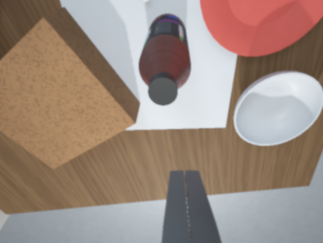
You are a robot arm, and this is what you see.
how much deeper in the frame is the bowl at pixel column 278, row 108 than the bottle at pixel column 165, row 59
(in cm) Around 20.9 cm
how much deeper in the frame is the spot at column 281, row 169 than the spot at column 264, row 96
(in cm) Around 11.6 cm
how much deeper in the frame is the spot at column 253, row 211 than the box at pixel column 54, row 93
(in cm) Around 164.5 cm
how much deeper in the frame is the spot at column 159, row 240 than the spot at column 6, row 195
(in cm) Around 177.0 cm
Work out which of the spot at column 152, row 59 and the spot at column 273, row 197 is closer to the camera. The spot at column 152, row 59
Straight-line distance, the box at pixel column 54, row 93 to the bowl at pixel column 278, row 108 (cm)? Around 42.1 cm
